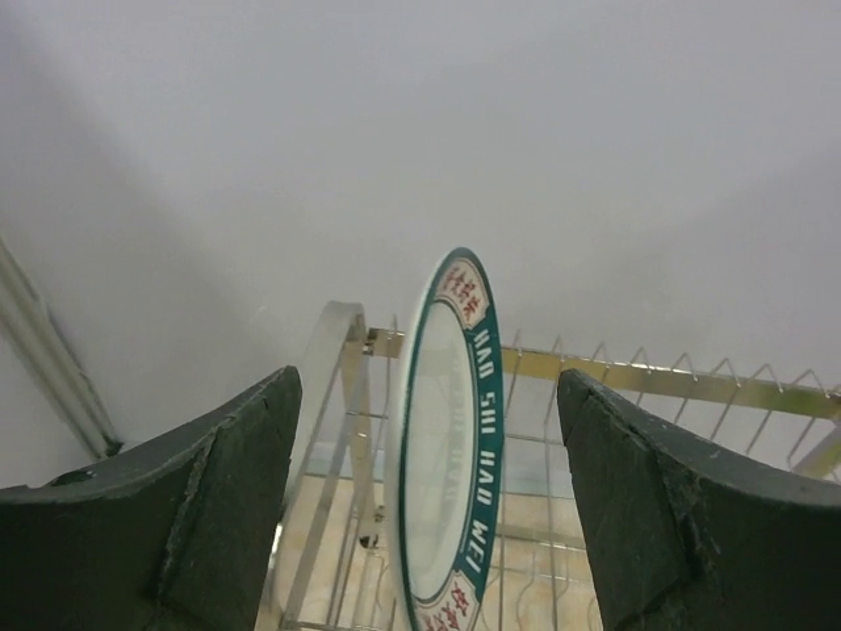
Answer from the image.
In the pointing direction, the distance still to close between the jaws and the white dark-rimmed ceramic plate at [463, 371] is 3.9 inches.
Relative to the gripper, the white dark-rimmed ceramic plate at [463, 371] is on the right.
